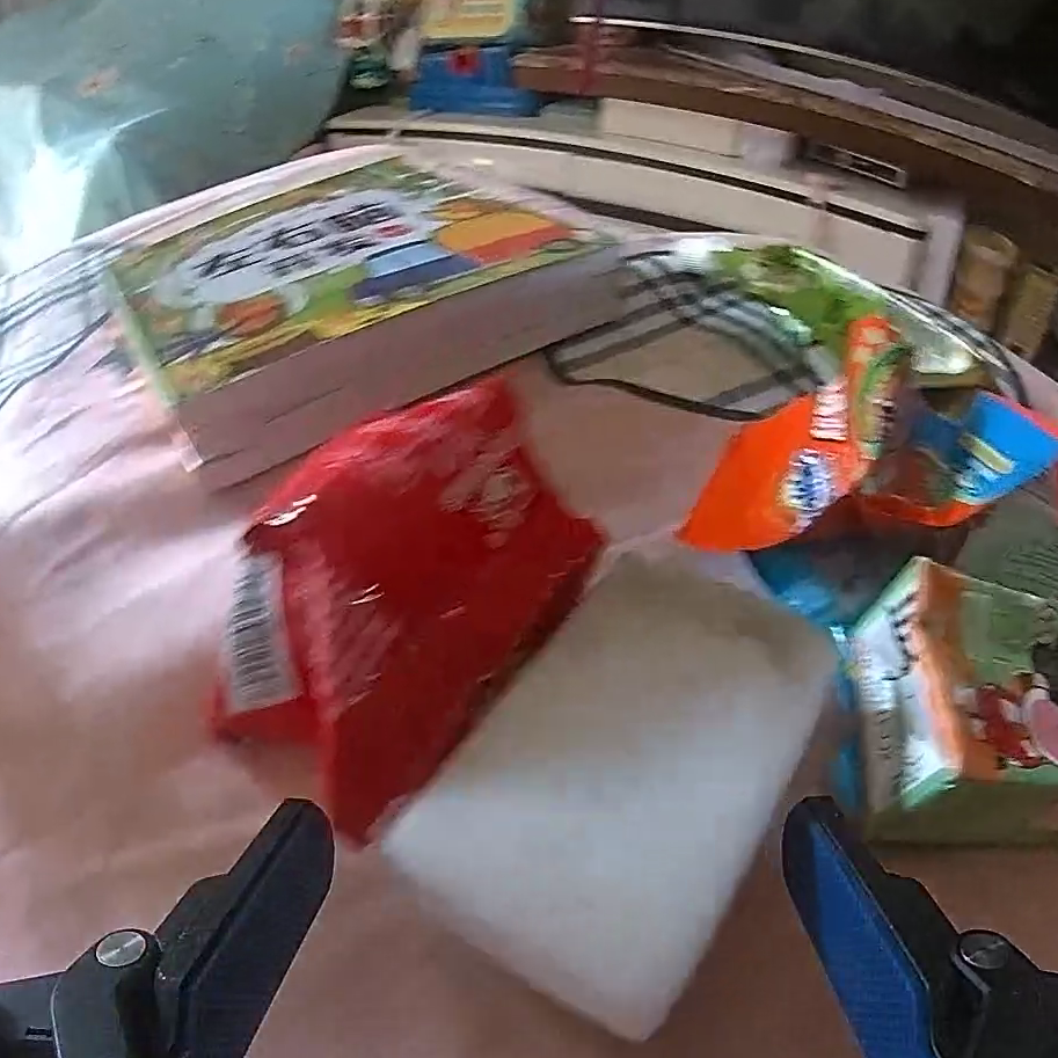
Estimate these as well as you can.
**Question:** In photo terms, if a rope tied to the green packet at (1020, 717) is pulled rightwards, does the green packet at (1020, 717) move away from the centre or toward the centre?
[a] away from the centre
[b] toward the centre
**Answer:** [a]

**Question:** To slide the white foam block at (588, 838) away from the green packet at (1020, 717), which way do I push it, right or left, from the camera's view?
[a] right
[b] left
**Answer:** [b]

